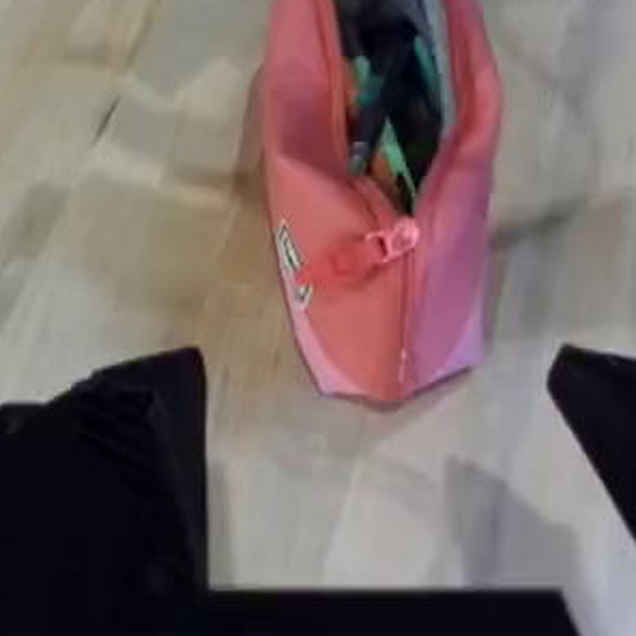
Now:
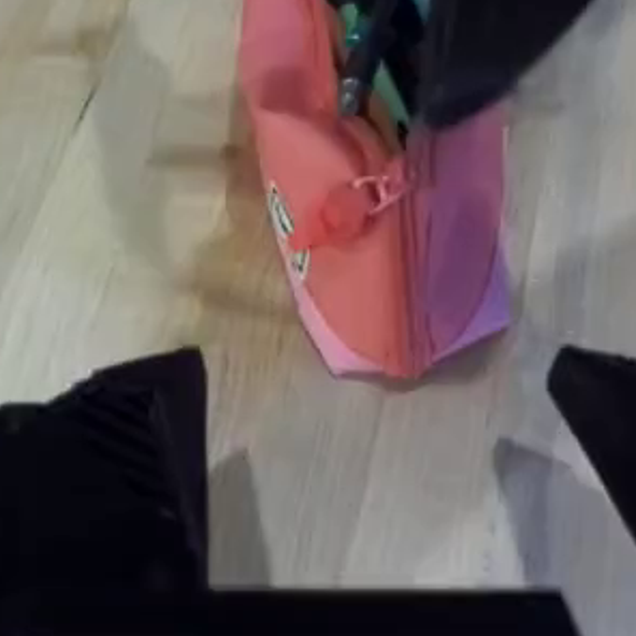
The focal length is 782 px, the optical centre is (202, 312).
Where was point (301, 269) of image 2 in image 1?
[303, 300]
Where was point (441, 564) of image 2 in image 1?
[406, 569]
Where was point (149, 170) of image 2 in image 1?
[164, 187]
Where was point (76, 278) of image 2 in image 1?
[91, 284]
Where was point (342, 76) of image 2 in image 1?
[353, 136]
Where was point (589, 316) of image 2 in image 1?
[549, 361]
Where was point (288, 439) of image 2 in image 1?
[280, 449]
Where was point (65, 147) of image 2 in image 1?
[85, 156]
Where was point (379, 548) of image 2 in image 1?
[353, 552]
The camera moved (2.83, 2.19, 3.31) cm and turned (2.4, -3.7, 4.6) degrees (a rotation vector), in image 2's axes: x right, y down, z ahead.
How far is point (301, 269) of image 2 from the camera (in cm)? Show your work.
Match in image 1: (303, 300)
Lens distortion: small
Without the rotation = (303, 300) rotated by (-2.4, 3.7, -4.6) degrees = (355, 323)
Parallax in x = 355 − 301 = 54 px
Pixels from centre = 355 − 202 = 153 px
Depth = (focal length × move right − pixels from centre × move ahead) ÷ parallax = (782 × 2.83 − 153 × 3.31) ÷ 54 = (2213.06 − 506.43) ÷ 54 = 1706.63 ÷ 54 = 31.6 cm
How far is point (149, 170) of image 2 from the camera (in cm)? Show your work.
Match in image 1: (164, 187)
Lens distortion: small
Without the rotation = (164, 187) rotated by (-2.4, 3.7, -4.6) degrees = (206, 222)
Parallax in x = 206 − 149 = 57 px
Pixels from centre = 206 − 202 = 4 px
Depth = (focal length × move right − pixels from centre × move ahead) ÷ parallax = (782 × 2.83 − 4 × 3.31) ÷ 57 = (2213.06 − 13.24) ÷ 57 = 2199.82 ÷ 57 = 38.6 cm
